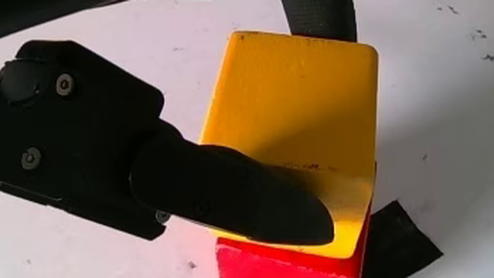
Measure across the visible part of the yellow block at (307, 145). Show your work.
Actual size ≈ 4.4 cm
Opposite edges: (203, 134), (373, 153)
Size in pixels = √((373 − 203)² + (153 − 134)²) = 171 px
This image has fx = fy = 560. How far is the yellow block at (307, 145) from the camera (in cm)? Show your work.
Depth = focal length × actual size ÷ size in pixels = 560 × 4.4 ÷ 171 = 14.4 cm
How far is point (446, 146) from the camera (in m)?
0.25
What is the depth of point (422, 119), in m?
0.26
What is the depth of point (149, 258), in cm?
22.2
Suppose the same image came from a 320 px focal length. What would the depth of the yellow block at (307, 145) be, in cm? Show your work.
Depth = focal length × actual size ÷ size in pixels = 320 × 4.4 ÷ 171 = 8.2 cm
